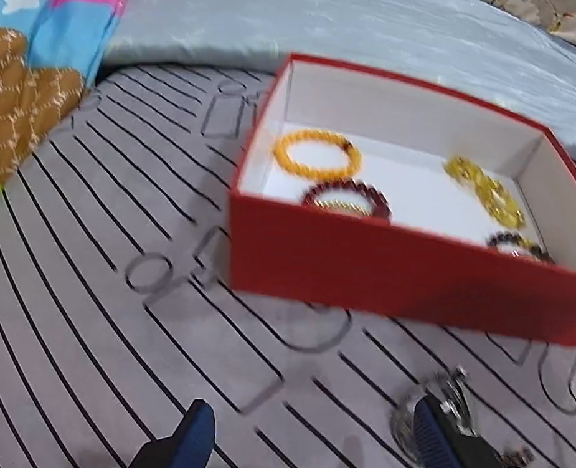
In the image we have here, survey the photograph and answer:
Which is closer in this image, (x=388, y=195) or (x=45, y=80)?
(x=388, y=195)

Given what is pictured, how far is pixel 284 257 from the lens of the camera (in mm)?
172

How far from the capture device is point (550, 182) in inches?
10.38

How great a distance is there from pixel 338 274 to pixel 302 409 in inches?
2.54

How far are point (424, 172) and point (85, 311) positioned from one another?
0.261 metres

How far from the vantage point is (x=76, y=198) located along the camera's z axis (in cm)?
23.4

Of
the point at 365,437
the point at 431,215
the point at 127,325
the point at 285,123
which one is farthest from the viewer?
the point at 285,123

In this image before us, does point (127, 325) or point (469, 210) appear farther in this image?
point (469, 210)

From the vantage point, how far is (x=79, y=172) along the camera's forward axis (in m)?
0.251

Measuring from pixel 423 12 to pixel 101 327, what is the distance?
80.5cm

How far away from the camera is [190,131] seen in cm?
30.0

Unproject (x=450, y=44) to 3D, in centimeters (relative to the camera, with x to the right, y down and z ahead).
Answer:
(24.1, -30.5, 50.6)

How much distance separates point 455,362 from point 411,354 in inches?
1.05

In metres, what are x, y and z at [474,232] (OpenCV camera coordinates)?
(0.134, -0.005, 0.254)

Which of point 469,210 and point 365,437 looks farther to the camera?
point 469,210

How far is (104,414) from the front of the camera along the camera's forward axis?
0.145 m

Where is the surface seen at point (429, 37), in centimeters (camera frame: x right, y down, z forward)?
(20.9, -31.4, 51.1)

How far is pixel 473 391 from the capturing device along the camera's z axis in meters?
0.171

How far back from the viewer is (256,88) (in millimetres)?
366

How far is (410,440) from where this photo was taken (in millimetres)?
151

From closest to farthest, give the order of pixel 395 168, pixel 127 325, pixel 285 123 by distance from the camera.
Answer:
1. pixel 127 325
2. pixel 395 168
3. pixel 285 123

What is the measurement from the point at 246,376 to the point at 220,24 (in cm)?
40.6

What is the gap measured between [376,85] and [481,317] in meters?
0.196
